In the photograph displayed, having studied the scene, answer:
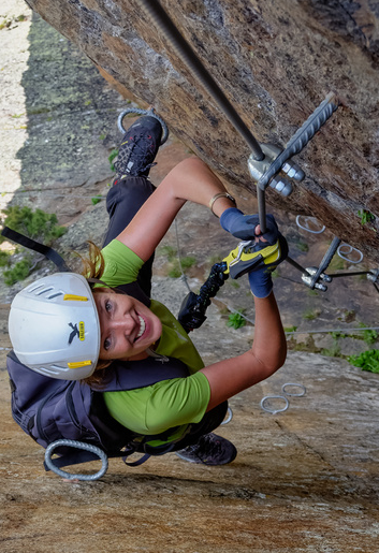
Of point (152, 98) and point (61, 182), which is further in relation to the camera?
point (61, 182)

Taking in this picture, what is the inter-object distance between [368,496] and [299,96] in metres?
2.28

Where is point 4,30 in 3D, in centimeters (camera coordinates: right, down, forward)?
(-418, -556, 1619)

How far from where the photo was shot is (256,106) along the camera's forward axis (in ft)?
14.2

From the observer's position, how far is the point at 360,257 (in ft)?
18.3

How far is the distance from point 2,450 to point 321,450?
2249mm

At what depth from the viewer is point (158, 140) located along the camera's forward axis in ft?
16.0

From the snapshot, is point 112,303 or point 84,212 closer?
point 112,303

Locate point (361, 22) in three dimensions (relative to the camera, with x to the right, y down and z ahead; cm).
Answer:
(60, -90, 262)

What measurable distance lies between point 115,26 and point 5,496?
3513 millimetres

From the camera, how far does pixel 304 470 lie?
4803mm

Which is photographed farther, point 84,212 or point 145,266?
point 84,212

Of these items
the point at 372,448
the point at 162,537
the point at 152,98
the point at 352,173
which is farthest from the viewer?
the point at 152,98

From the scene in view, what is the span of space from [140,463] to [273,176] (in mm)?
2149

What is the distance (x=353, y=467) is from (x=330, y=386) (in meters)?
2.20

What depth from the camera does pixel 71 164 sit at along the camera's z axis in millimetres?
13056

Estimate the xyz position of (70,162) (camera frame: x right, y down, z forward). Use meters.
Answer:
(-2.17, -2.07, 13.11)

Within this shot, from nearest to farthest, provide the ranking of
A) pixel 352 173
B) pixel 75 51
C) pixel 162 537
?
pixel 162 537 → pixel 352 173 → pixel 75 51

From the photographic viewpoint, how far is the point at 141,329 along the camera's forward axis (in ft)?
12.3

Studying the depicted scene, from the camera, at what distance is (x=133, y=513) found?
374 centimetres

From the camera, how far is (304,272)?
439 cm

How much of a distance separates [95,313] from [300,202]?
2434 mm

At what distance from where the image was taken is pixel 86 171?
42.2ft
